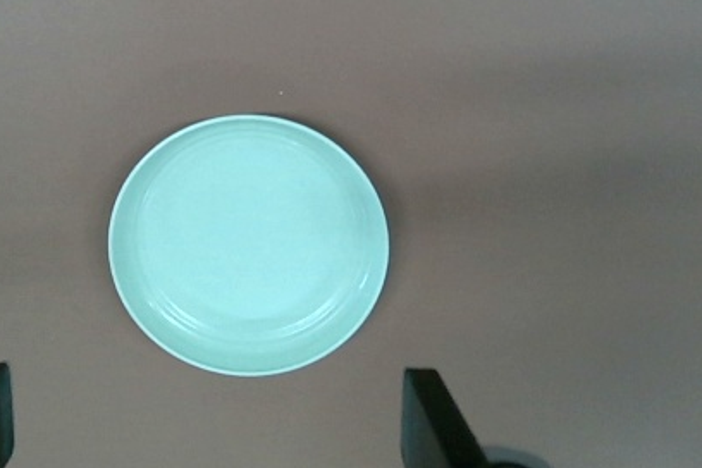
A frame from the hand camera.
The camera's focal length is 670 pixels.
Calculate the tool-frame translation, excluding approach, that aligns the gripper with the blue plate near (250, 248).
right by 0.9 centimetres; down by 5.8 centimetres
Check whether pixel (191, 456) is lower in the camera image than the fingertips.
yes
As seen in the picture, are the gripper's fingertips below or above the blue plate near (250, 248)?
below
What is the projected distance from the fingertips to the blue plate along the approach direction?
32.5 centimetres
